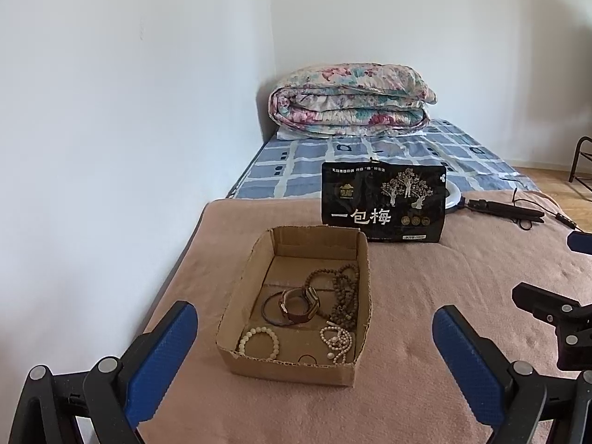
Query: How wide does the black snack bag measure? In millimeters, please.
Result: Best guess: 150 mm.
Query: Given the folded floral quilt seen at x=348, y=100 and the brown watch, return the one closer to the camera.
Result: That's the brown watch.
